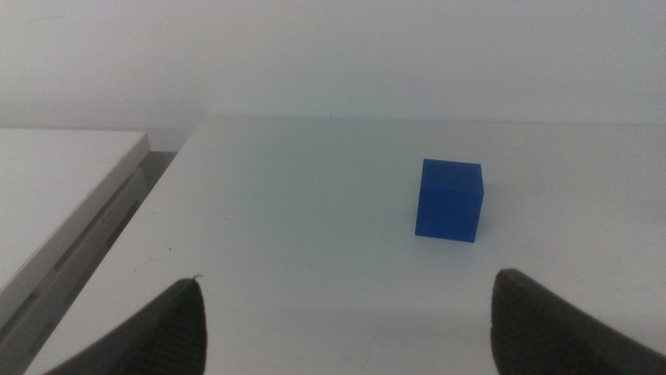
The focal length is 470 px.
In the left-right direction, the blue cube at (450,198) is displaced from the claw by 9.1 centimeters to the right.
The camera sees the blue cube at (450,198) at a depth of 38.2 centimeters.
